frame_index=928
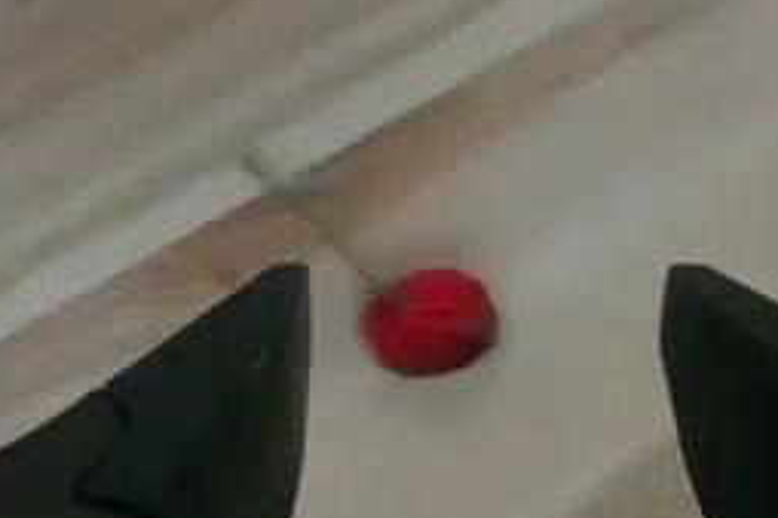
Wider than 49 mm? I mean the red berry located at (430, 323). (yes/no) no
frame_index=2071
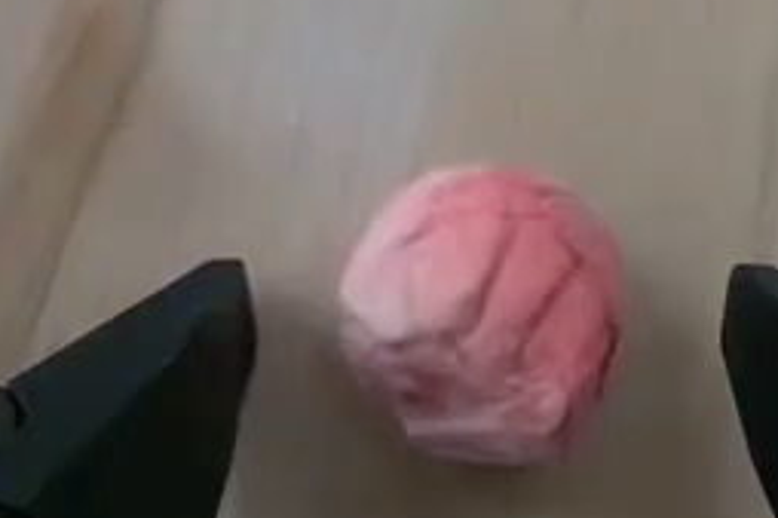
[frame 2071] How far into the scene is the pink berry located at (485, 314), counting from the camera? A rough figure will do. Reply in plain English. Seen from the camera, the pink berry located at (485, 314) lies at a depth of 88 mm.
